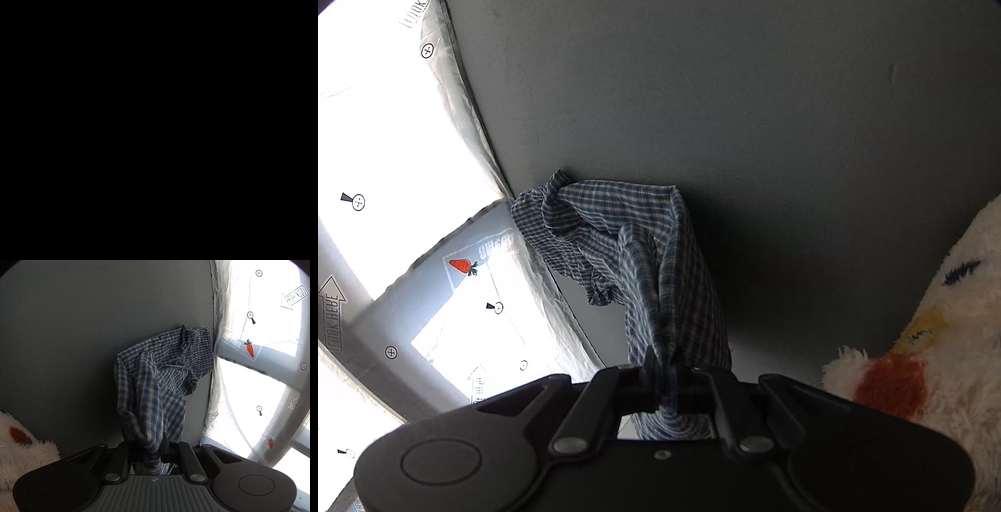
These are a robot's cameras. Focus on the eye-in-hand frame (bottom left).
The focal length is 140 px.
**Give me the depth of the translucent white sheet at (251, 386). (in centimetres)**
Depth: 52.3 centimetres.

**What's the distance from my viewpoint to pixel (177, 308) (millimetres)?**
Around 340 millimetres.

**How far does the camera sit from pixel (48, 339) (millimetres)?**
The depth is 172 millimetres.

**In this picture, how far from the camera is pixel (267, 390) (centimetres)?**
I'd estimate 46.6 centimetres.

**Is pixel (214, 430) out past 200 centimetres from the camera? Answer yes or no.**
No

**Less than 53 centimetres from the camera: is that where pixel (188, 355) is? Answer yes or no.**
Yes

